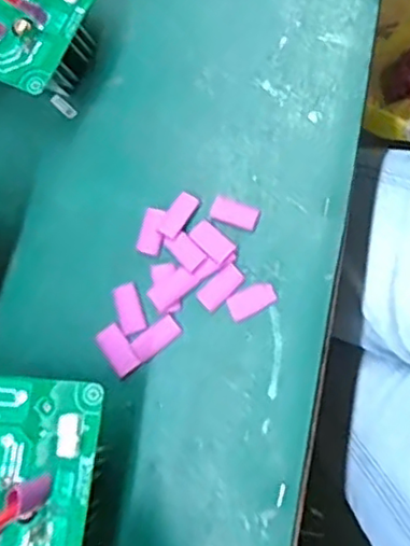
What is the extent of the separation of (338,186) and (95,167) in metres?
0.14

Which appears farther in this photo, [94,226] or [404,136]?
[404,136]

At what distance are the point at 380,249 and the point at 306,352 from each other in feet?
0.56

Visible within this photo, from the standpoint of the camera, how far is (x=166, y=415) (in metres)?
0.36

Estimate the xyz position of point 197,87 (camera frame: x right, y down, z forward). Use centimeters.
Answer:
(-0.5, -10.7, 37.0)

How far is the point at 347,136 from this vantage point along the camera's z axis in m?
0.35

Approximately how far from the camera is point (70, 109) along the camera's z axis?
381mm

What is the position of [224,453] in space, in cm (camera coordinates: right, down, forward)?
(1.2, 8.6, 35.0)

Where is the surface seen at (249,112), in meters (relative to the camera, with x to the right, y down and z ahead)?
(0.024, -0.091, 0.362)

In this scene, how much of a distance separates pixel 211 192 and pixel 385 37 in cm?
56.1

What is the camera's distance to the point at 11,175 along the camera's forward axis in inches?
15.17

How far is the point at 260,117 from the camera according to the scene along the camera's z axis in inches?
14.15

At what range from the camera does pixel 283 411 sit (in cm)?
34.7

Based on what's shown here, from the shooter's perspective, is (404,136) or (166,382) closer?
(166,382)

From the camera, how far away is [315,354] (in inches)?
13.65

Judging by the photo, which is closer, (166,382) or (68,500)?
(68,500)

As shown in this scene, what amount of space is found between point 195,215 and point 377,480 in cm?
27.7

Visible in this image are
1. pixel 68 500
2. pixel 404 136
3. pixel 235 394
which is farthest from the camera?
pixel 404 136

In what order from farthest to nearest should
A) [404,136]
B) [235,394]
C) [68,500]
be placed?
[404,136] → [235,394] → [68,500]

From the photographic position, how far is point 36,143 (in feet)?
1.26

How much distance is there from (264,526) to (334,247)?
13.8cm

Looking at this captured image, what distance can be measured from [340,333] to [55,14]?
1.063 ft

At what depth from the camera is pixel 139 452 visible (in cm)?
36.1
